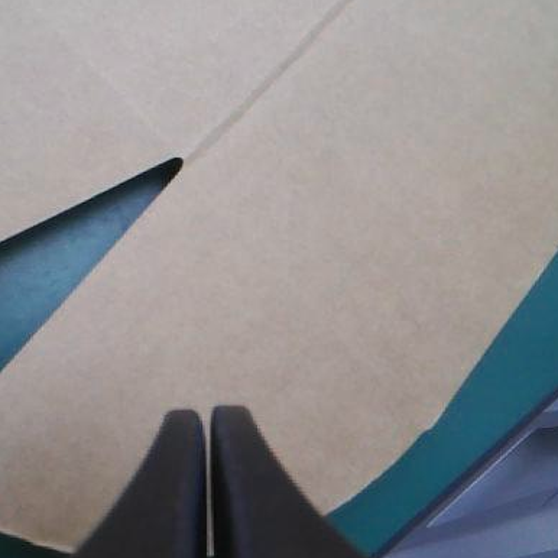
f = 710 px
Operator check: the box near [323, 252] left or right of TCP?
right
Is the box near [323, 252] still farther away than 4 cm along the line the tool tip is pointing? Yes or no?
Yes.
